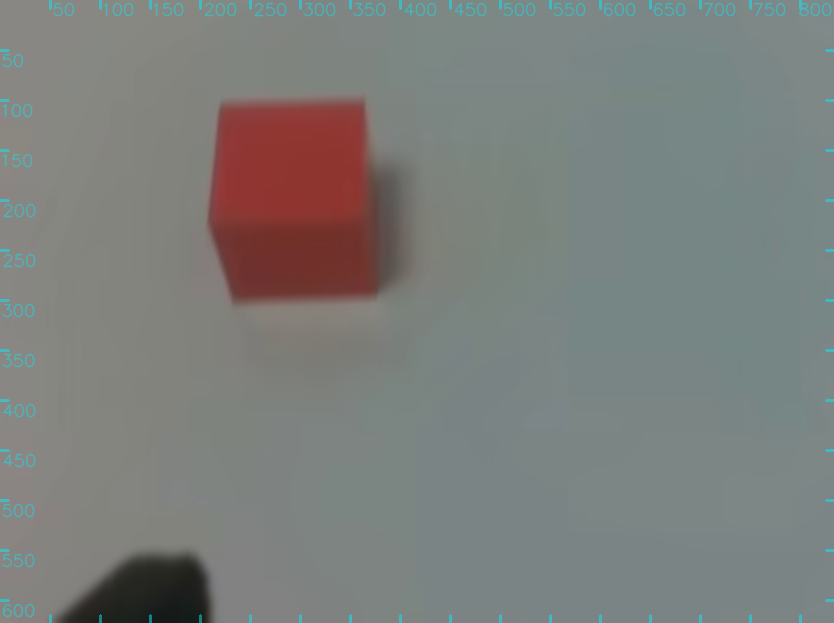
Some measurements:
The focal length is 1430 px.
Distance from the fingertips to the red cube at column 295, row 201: 27.5cm.
